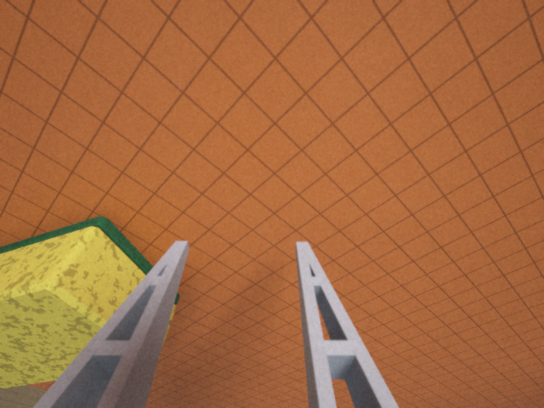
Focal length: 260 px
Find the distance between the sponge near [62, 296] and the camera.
approx. 9.3 cm

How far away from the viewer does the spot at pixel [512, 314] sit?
approx. 16.2 cm

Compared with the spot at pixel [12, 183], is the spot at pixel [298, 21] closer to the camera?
yes

